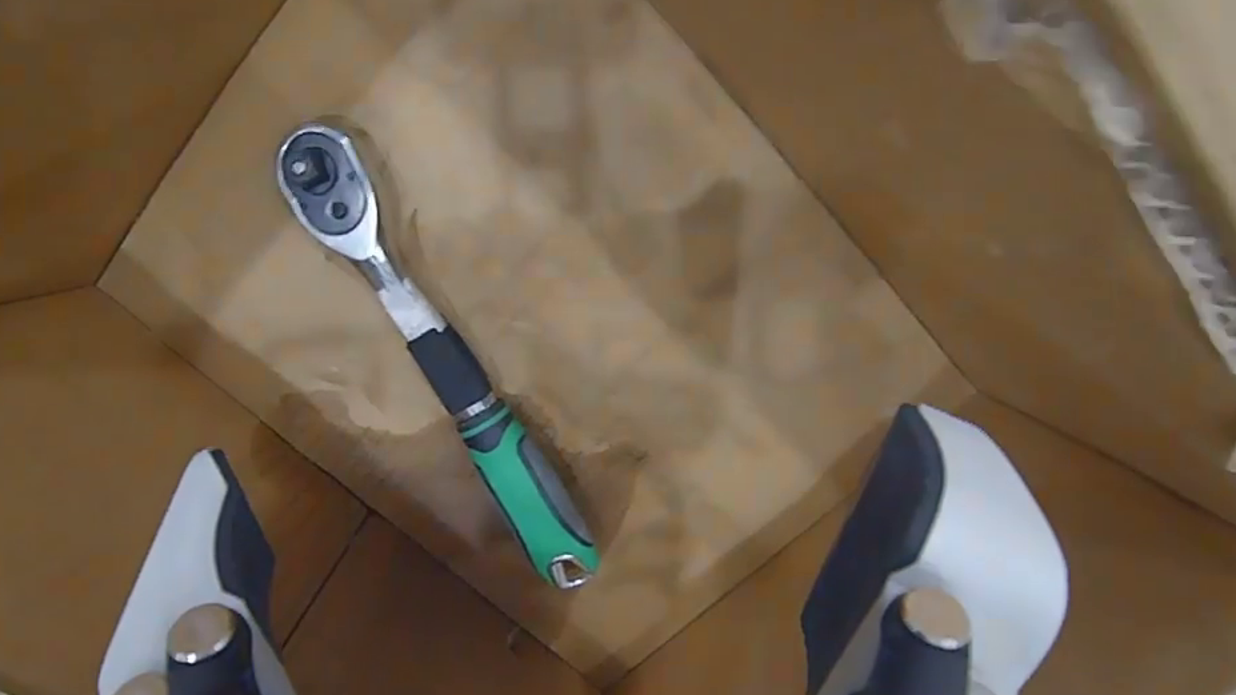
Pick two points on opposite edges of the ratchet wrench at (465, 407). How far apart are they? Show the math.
Physical size: about 20.1 cm
Endpoints: (295, 131), (577, 588)
Size in pixels = sqrt((577 - 295)^2 + (588 - 131)^2) = 537 px
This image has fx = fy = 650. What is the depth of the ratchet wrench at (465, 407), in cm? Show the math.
Distance from the camera = focal length * physical size / size in pixels = 650 * 20.1 / 537 = 24.3 cm
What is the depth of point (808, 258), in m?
0.25
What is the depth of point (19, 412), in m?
0.18
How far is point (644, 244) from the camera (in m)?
0.25
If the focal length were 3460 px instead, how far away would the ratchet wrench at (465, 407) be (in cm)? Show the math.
Distance from the camera = focal length * physical size / size in pixels = 3460 * 20.1 / 537 = 129.5 cm
